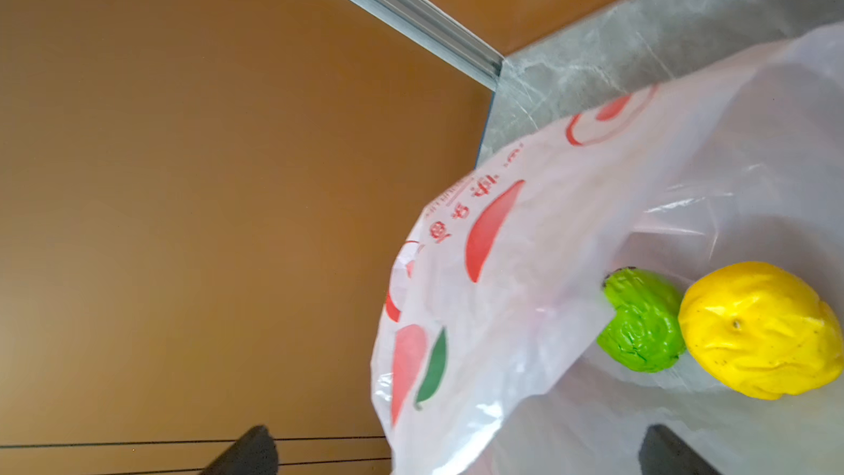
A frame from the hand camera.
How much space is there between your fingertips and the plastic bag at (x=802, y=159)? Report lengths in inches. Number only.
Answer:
11.4
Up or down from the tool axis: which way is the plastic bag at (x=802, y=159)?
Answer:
up
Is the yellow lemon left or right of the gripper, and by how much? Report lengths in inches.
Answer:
6.3 to the right
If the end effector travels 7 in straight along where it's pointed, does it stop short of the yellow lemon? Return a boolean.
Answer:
false
